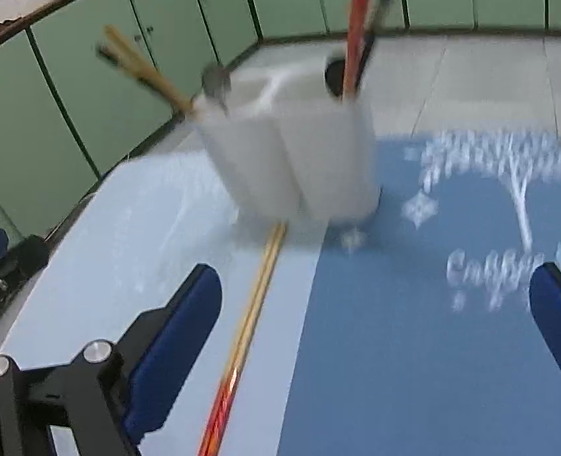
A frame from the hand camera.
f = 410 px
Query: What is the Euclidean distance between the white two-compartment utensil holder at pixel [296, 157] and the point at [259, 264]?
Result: 9.8 cm
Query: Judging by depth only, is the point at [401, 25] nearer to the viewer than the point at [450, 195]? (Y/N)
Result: N
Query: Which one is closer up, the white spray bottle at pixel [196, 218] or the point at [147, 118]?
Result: not visible
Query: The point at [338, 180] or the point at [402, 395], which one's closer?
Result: the point at [402, 395]
